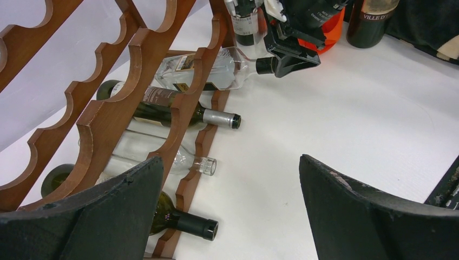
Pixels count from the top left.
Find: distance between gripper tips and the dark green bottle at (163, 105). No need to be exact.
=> 0.32 m
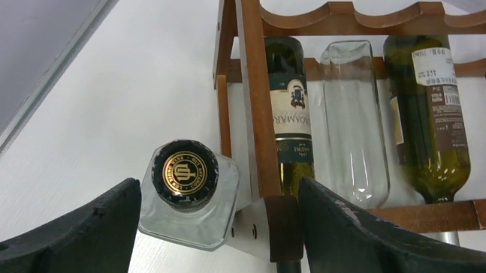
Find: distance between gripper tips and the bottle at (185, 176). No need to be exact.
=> 0.02 m
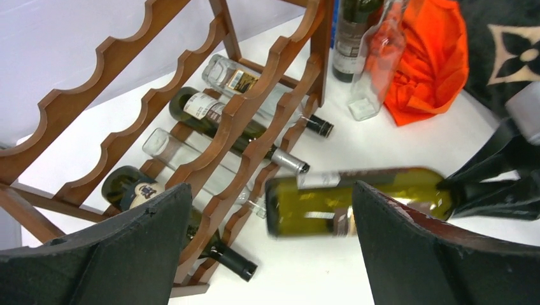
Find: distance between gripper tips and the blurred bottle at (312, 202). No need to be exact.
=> 0.15 m
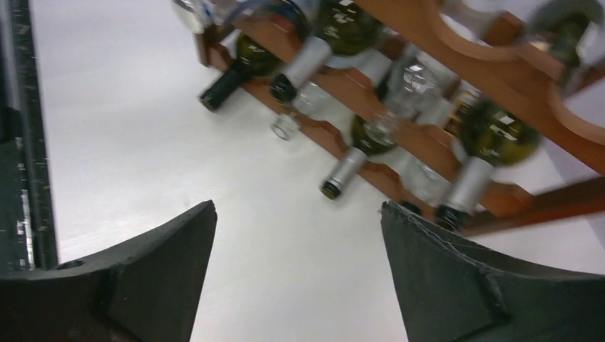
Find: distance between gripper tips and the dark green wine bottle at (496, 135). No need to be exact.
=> 0.23 m
